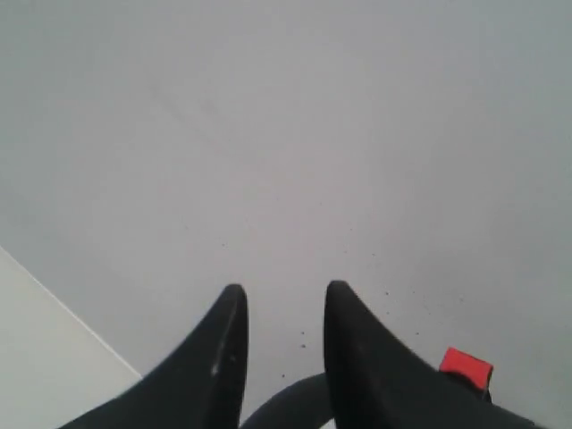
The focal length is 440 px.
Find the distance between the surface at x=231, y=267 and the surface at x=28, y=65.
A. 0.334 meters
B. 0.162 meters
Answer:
A.
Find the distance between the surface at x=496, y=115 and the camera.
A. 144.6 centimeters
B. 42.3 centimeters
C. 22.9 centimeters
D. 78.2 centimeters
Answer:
B.
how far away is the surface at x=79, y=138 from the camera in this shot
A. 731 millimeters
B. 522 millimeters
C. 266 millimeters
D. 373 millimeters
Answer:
B.
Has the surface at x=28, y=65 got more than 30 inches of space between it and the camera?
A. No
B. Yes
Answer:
A.
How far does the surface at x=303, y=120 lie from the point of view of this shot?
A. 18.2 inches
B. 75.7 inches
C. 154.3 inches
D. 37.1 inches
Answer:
A.
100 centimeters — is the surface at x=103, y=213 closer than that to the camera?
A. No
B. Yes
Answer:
B.
